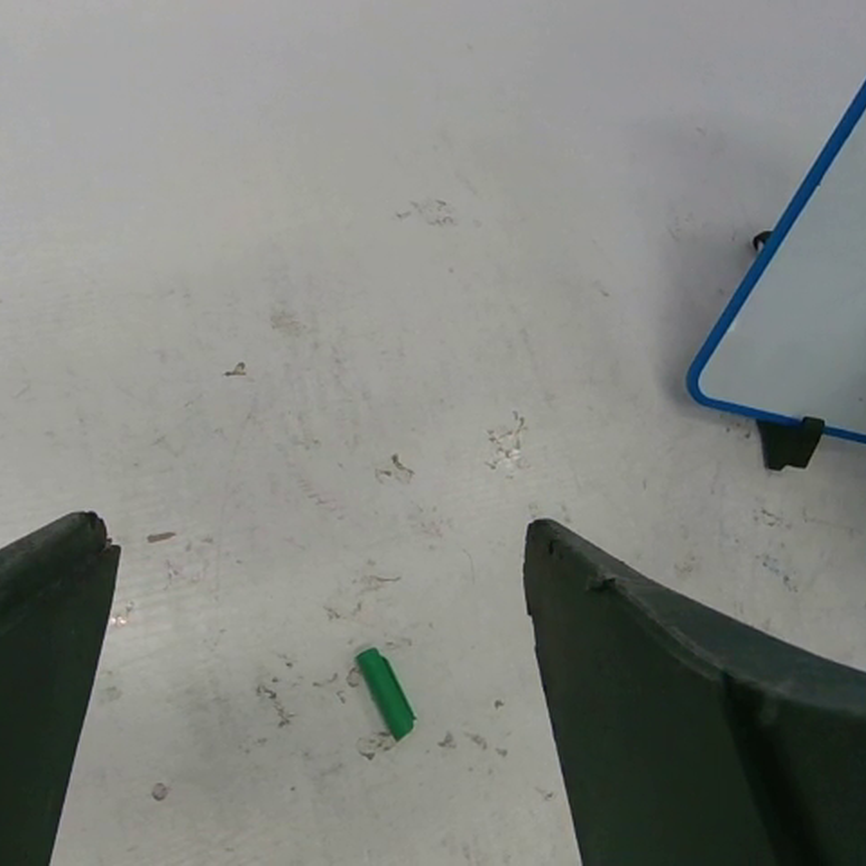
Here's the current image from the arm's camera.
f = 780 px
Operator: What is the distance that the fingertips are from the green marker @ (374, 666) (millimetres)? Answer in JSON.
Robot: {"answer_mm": 233}
